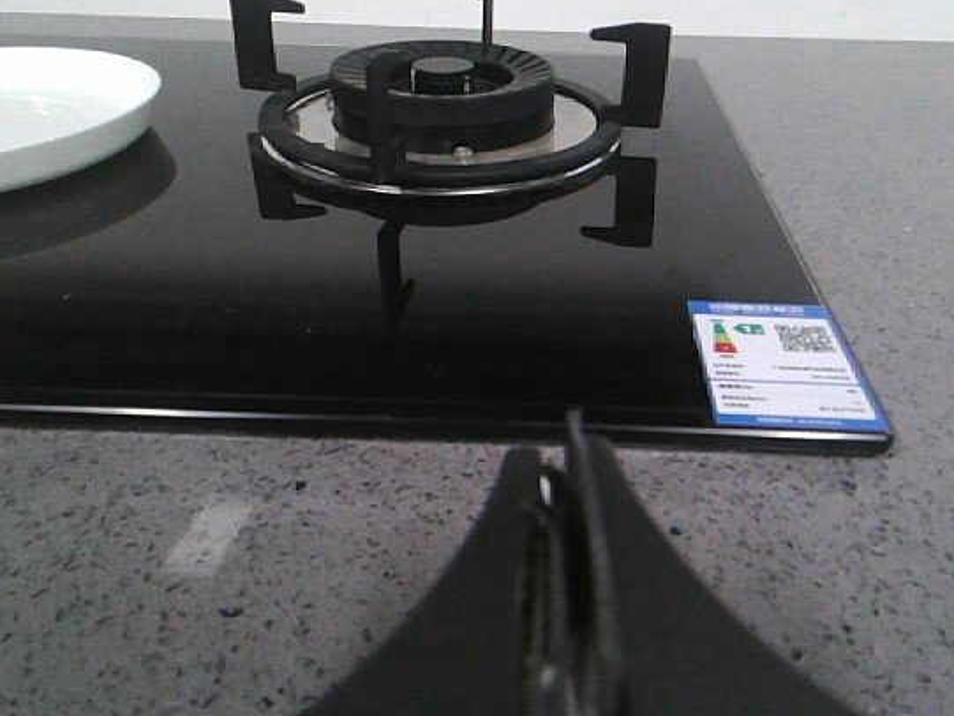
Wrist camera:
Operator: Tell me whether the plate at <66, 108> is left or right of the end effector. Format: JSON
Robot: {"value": "left"}
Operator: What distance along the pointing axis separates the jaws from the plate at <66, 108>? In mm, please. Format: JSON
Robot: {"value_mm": 339}
